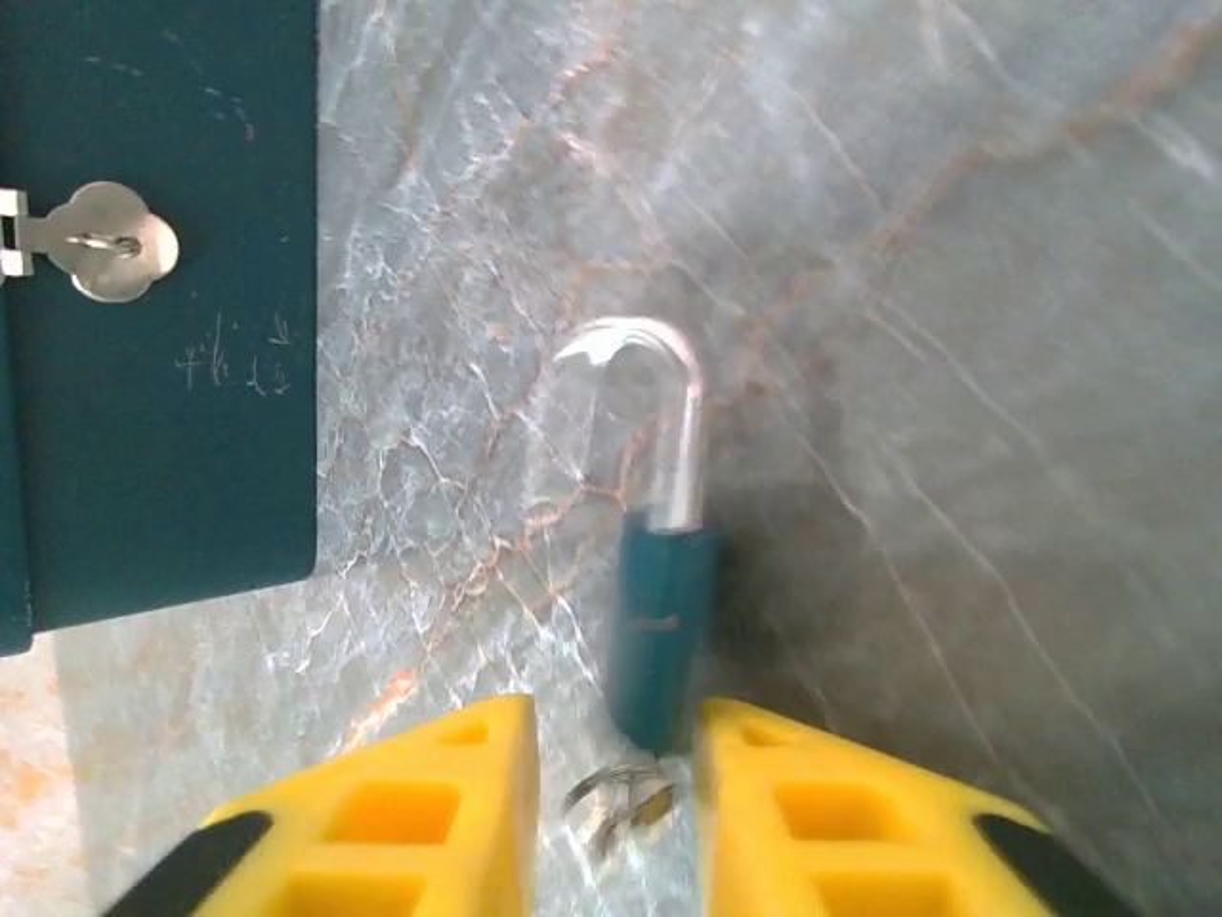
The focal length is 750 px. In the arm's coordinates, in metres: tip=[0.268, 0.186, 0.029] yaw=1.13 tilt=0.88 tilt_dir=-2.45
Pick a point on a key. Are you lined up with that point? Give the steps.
Key: pixel (627, 799)
Where the gripper would land, going straight down: (630, 729)
Gap right in the picture ≈ -0.014 m
Gap up in the picture ≈ -0.021 m
Picture right, in the arm's axes = (cos(yaw), sin(yaw)) = (cos(1.13), sin(1.13)) = (0.427, 0.904)
Picture up, in the arm's axes = (-sin(yaw), cos(yaw)) = (-0.904, 0.427)
Move = gap right * picture right + gap up * picture up = -0.014 * (0.427, 0.904) + (-0.021) * (-0.904, 0.427) = (0.013, -0.022) m
Goal = tip + move = (0.268, 0.186) + (0.013, -0.022) = (0.281, 0.164) m
Distance to move = sqrt(0.013^2 + (-0.022)^2) = 0.026 m
Lined up (within 0.02 m)? 0.026 >= 0.02, so no
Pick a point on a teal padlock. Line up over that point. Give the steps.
Teal padlock: pixel (663, 621)
Where the gripper would land, going straight down: (630, 729)
Gap right in the picture ≈ 0.007 m
Gap up in the picture ≈ 0.016 m
Picture right, in the arm's axes = (cos(yaw), sin(yaw)) = (cos(1.13), sin(1.13)) = (0.427, 0.904)
Picture up, in the arm's axes = (-sin(yaw), cos(yaw)) = (-0.904, 0.427)
Move = gap right * picture right + gap up * picture up = 0.007 * (0.427, 0.904) + 0.016 * (-0.904, 0.427) = (-0.011, 0.013) m
Goal = tip + move = (0.268, 0.186) + (-0.011, 0.013) = (0.257, 0.199) m
Distance to move = sqrt((-0.011)^2 + 0.013^2) = 0.017 m
Lined up before the move (within 0.02 m)? 0.017 < 0.02, so yes
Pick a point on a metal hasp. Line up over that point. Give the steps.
Metal hasp: pixel (86, 239)
Where the gripper would land, going straight down: (630, 729)
Gap right in the picture ≈ -0.114 m
Gap up in the picture ≈ 0.070 m
Picture right, in the arm's axes = (cos(yaw), sin(yaw)) = (cos(1.13), sin(1.13)) = (0.427, 0.904)
Picture up, in the arm's axes = (-sin(yaw), cos(yaw)) = (-0.904, 0.427)
Move = gap right * picture right + gap up * picture up = -0.114 * (0.427, 0.904) + 0.070 * (-0.904, 0.427) = (-0.112, -0.073) m
Goal = tip + move = (0.268, 0.186) + (-0.112, -0.073) = (0.156, 0.113) m
Distance to move = sqrt((-0.112)^2 + (-0.073)^2) = 0.134 m
Lined up before the move (within 0.02 m)? 0.134 >= 0.02, so no
